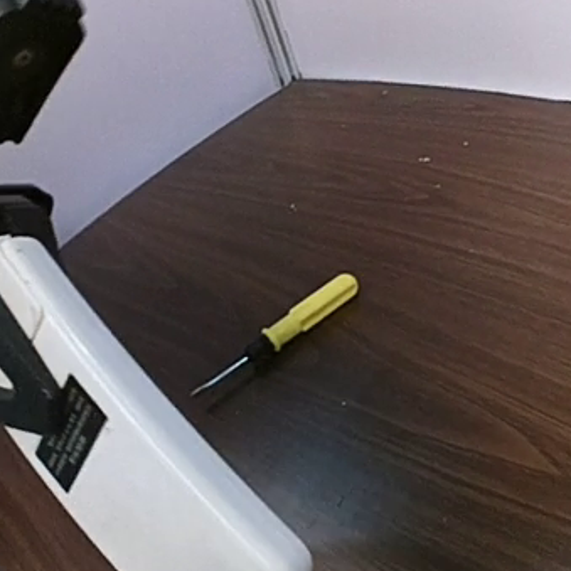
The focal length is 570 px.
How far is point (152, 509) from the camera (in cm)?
13.4
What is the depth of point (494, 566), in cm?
26.6
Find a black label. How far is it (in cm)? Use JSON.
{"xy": [64, 450], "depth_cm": 14.3}
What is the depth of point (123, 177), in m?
0.73
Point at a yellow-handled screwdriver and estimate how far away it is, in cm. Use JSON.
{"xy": [304, 315], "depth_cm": 41.1}
